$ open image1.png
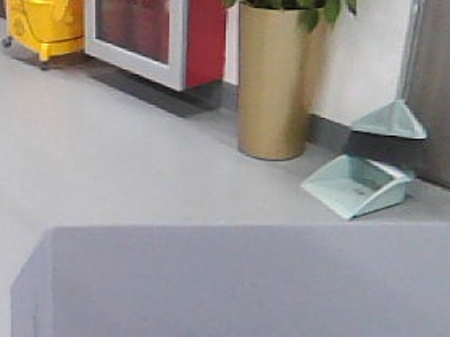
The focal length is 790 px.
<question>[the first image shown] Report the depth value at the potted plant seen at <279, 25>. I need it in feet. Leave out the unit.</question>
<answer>8.7</answer>
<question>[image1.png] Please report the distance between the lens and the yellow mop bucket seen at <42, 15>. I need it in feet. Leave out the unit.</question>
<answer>11.7</answer>
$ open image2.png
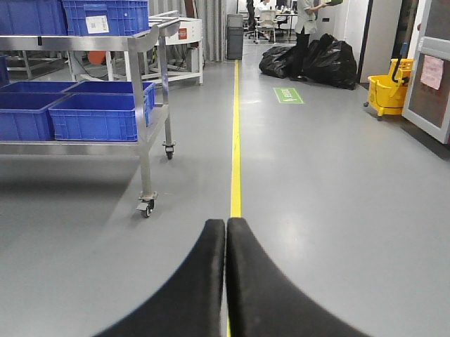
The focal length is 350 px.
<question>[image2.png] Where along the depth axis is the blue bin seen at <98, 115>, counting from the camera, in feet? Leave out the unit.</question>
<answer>5.6</answer>
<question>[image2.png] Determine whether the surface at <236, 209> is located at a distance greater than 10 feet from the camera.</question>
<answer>No</answer>
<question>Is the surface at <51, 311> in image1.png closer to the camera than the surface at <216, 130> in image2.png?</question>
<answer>Yes</answer>
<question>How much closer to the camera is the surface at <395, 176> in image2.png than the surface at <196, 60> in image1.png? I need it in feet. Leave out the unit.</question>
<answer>3.0</answer>
